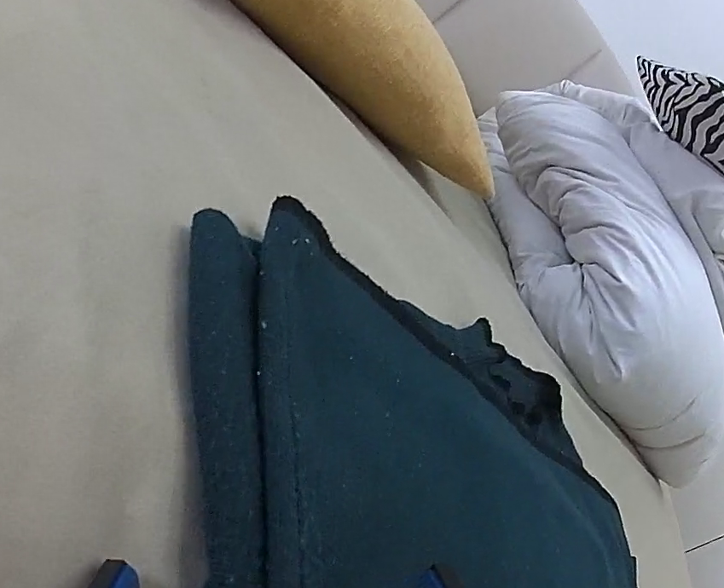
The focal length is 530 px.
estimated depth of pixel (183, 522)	116mm.
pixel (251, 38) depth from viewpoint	408mm.
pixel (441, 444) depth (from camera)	225mm.
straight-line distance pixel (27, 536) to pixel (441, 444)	178mm.
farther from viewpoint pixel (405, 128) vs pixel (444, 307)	Pixel (405, 128).
